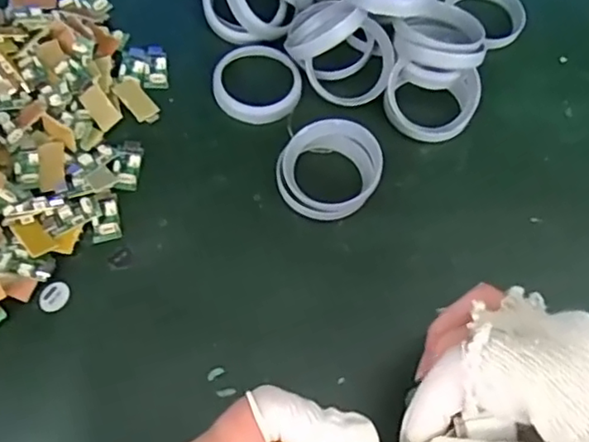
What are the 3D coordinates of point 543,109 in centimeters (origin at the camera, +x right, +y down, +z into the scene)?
(17.3, -7.7, 43.3)

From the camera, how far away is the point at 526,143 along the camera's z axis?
417 mm

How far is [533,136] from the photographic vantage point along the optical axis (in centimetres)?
42.0

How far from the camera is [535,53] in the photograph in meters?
0.458

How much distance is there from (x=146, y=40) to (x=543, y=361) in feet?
1.109

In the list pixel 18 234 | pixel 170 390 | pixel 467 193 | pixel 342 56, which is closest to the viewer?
pixel 170 390

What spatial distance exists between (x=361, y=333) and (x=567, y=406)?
0.142 metres

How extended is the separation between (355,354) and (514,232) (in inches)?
5.08

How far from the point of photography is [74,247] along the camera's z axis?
0.354 meters

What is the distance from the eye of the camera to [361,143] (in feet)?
1.271

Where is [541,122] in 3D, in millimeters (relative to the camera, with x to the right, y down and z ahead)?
(169, -68, 427)

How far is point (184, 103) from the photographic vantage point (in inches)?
16.35

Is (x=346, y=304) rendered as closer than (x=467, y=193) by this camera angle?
Yes

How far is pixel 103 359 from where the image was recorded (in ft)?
1.078

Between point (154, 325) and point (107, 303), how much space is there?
0.095 feet

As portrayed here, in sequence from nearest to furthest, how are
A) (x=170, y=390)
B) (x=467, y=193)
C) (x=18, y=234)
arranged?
(x=170, y=390)
(x=18, y=234)
(x=467, y=193)

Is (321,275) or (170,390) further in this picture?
(321,275)

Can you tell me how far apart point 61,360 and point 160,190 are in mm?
114

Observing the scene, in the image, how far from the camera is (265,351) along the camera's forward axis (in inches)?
13.34

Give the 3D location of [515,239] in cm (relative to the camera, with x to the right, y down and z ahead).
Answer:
(13.5, 1.1, 38.1)

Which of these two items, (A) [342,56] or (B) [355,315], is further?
(A) [342,56]

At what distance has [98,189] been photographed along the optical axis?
366 mm

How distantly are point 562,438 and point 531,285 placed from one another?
0.149 meters
